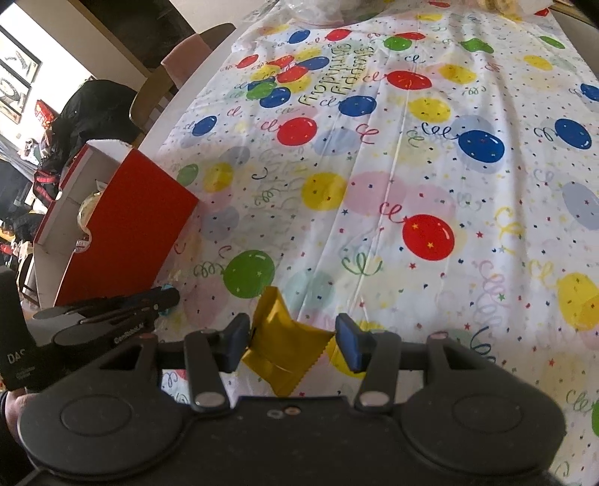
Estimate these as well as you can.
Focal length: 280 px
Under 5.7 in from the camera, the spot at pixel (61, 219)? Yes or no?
no
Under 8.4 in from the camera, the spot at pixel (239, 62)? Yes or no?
no
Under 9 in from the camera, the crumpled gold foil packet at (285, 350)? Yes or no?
yes
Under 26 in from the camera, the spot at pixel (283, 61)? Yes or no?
yes
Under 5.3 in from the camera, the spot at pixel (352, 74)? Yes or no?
no
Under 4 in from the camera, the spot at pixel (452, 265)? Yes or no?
no
